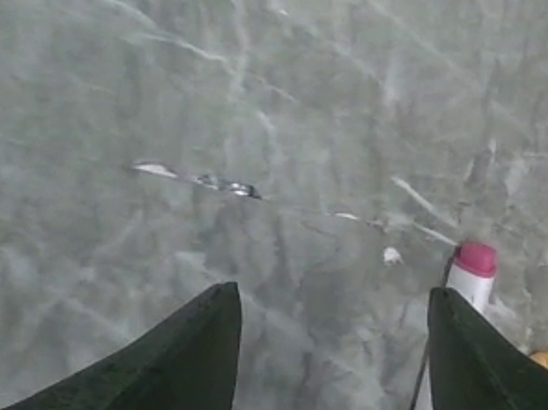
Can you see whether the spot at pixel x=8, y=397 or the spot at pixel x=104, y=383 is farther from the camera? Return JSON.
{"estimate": "spot at pixel x=8, y=397"}
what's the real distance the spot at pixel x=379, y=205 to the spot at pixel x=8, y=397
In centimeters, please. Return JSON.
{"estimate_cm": 11.9}
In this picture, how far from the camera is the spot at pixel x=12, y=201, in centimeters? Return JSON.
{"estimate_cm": 20.0}
